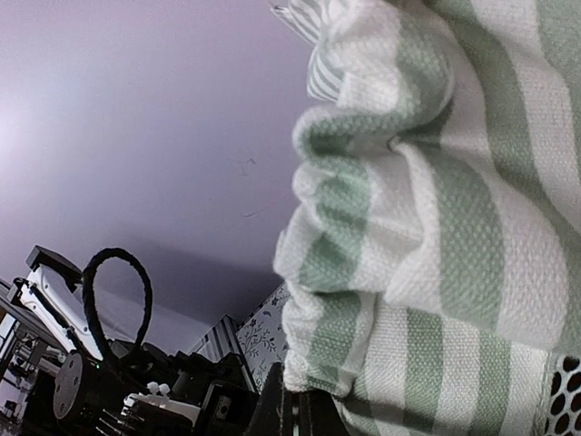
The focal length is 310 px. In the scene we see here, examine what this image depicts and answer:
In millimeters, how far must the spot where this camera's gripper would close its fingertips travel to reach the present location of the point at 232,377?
506

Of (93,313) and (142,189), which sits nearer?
(93,313)

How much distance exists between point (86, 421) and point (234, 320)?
55.5 centimetres

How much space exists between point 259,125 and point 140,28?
0.301m

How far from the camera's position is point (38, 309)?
0.289 m

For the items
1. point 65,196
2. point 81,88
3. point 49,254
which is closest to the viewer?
point 49,254

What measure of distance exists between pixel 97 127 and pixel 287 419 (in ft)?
1.879

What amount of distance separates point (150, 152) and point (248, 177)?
200 mm

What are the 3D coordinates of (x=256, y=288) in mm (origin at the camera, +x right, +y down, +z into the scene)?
(-82, 164, 695)

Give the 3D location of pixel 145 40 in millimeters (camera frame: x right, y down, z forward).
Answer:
(-262, -315, 451)

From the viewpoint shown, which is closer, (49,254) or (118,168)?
(49,254)

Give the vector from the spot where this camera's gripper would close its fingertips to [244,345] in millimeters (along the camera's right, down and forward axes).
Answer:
(-95, 202, 477)

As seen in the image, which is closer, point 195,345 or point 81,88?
point 81,88

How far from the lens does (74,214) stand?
49.5 cm

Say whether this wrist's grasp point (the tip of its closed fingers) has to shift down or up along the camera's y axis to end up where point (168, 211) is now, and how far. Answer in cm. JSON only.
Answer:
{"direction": "up", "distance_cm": 6.3}

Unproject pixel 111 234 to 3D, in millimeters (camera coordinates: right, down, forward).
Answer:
(-355, 36, 537)

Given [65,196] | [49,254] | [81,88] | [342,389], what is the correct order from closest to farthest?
1. [342,389]
2. [49,254]
3. [81,88]
4. [65,196]

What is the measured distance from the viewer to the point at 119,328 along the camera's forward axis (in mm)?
590

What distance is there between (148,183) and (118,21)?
31.4cm

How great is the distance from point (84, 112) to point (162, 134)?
0.158 meters

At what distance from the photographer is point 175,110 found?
1.695 feet

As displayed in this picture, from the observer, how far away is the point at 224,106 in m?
0.549

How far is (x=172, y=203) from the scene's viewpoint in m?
0.568

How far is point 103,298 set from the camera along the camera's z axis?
558 mm

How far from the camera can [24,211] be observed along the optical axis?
44.6 cm

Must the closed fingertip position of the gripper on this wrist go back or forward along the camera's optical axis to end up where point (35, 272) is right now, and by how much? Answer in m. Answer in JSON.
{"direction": "forward", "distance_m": 0.218}

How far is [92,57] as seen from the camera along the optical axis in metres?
0.420
